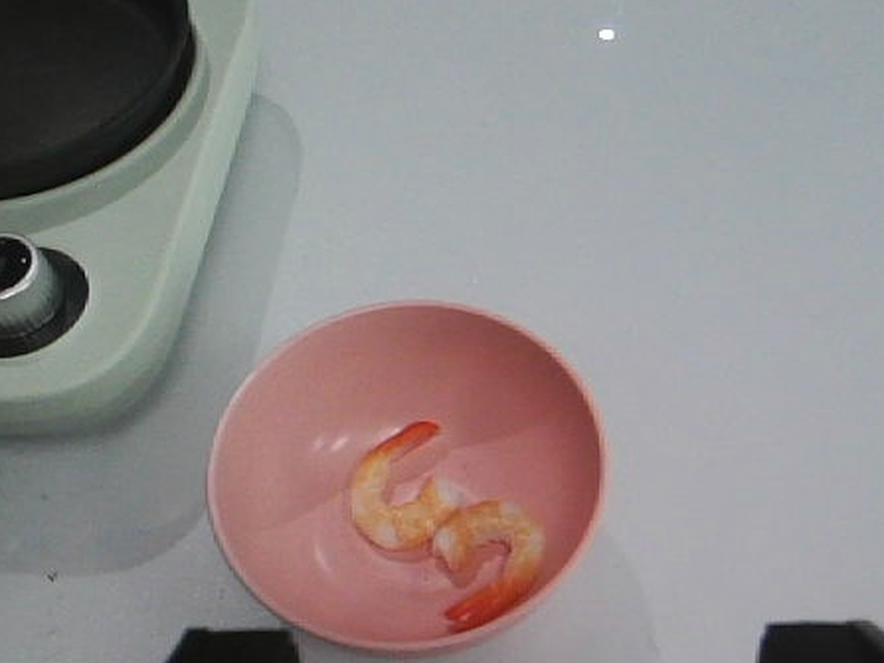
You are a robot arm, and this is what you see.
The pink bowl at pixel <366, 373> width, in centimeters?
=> It measures about 13.3 cm.
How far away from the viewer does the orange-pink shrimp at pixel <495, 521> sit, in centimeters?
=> The depth is 36.9 cm.
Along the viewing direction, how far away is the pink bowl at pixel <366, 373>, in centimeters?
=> Looks like 37.3 cm.
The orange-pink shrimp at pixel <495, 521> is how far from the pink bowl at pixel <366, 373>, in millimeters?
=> About 75 mm.
